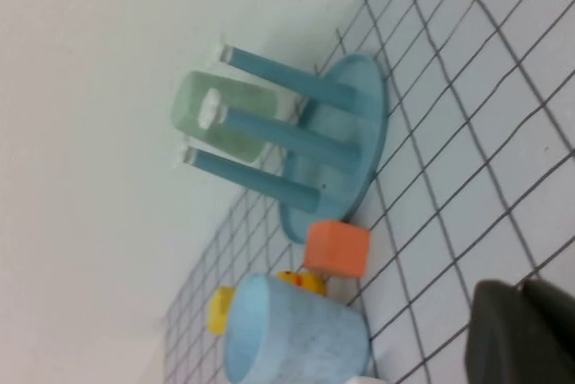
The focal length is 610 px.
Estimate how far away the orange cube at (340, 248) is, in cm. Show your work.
Physical size ≈ 4.3 cm
Edge pixels: (306, 243), (366, 253)
Size in the image = √((366 - 306)² + (253 - 243)²) = 61 px
Depth = focal length × physical size / size in the image = 610 × 4.3 / 61 = 43.0 cm
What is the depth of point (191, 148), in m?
0.486
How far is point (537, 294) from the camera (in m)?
0.105
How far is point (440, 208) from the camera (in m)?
0.374
